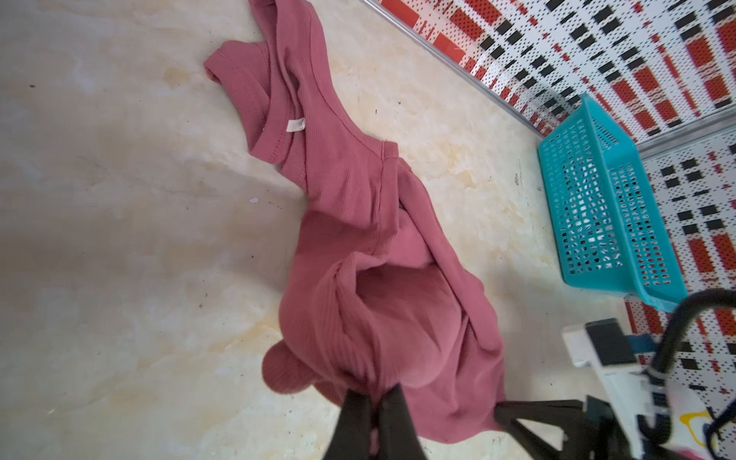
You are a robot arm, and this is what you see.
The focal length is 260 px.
Distance of the small white tag seen at 295,125 from the lens? (Unit: centimetres)
23.3
Along the optical axis, what's the offset from the spot at pixel 441,403 to the spot at pixel 602,16? (Unit: centimetres)
16.3
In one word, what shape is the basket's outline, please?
Rectangular
Pick the farther one: the spot at pixel 507,236 or the spot at pixel 127,56.
spot at pixel 507,236
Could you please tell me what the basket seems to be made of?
Plastic
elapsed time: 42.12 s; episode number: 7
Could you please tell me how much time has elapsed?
42.12 s
Which is nearer in depth, the spot at pixel 365,201 or the spot at pixel 129,166?
spot at pixel 129,166
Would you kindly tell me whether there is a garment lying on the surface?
Yes, there is.
